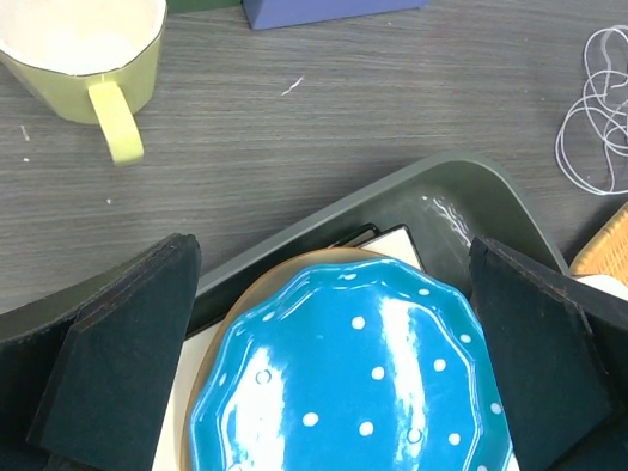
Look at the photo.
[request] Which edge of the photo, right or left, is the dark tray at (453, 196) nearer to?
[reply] Right.
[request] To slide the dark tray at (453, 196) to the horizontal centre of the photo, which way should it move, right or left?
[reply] Left.
